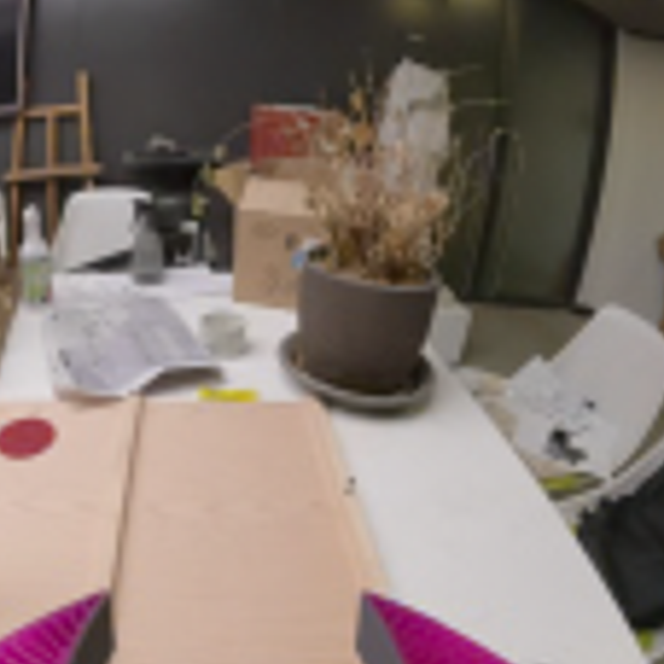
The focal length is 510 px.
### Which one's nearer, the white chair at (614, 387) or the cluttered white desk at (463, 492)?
the cluttered white desk

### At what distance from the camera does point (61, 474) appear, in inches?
21.3 inches

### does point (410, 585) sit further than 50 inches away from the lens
no

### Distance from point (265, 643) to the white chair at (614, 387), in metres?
1.323 metres

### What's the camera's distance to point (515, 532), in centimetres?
57.8 centimetres

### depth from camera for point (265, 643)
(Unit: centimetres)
39.2 centimetres

